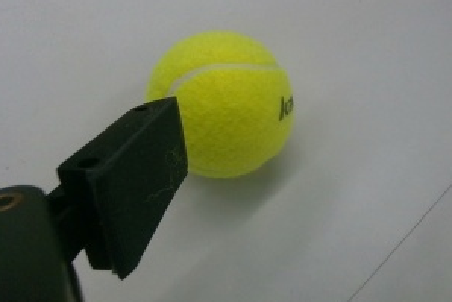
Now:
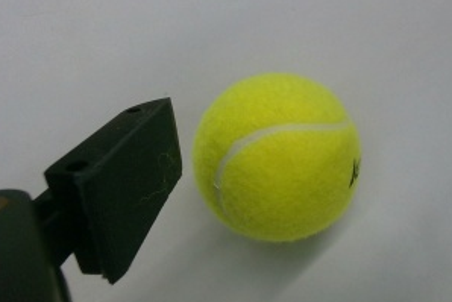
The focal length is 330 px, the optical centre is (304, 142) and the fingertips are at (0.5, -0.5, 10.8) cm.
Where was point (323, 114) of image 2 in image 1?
[250, 57]
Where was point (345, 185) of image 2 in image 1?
[273, 117]
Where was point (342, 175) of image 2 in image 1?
[268, 107]
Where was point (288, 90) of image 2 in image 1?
[220, 39]
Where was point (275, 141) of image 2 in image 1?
[206, 77]
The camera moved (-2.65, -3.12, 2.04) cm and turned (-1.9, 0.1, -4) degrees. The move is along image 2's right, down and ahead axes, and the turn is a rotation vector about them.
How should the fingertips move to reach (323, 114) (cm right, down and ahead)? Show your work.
In image 1: (250, 57)
Lens distortion: small
With the camera's turn undone = (250, 57) rotated by (1.9, -0.1, 4) degrees = (255, 42)
Disparity in y = 42 − 114 = -72 px
Pixels from centre = 42 − 142 = -100 px
Depth = (focal length × move down − pixels from centre × move ahead) / disparity = (330 × (-3.12) − (-100) × 2.04) / (-72) = (-1029.6 − (-204)) / (-72) = -825.6 / (-72) = 11.5 cm
Right of the camera = (x − centre x) × depth / focal length = (323 − 304) × 11.5 / 330 = 0.7 cm
Down from the camera = (y − centre y) × depth / focal length = (114 − 142) × 11.5 / 330 = -1.0 cm
Offset = (right, down, depth) − fingertips = (0.7, -1.0, 11.5) − (0.5, -0.5, 10.8) = (0.2, -0.5, 0.7) cm
Would closing now pinch that exact spot? maybe
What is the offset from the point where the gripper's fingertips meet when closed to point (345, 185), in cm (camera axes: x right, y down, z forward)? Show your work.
In image 1: (273, 117)
Lens distortion: small
With the camera's turn undone = (273, 117) rotated by (1.9, -0.1, 4) degrees = (275, 104)
Disparity in y = 104 − 185 = -81 px
Pixels from centre = 104 − 142 = -38 px
Depth = (focal length × move down − pixels from centre × move ahead) / disparity = (330 × (-3.12) − (-38) × 2.04) / (-81) = (-1029.6 − (-77.52)) / (-81) = -952.08 / (-81) = 11.8 cm
Right of the camera = (x − centre x) × depth / focal length = (345 − 304) × 11.8 / 330 = 1.5 cm
Down from the camera = (y − centre y) × depth / focal length = (185 − 142) × 11.8 / 330 = 1.5 cm
Offset = (right, down, depth) − fingertips = (1.5, 1.5, 11.8) − (0.5, -0.5, 10.8) = (1.0, 2.0, 1.0) cm
Would closing now pinch that exact spot? no
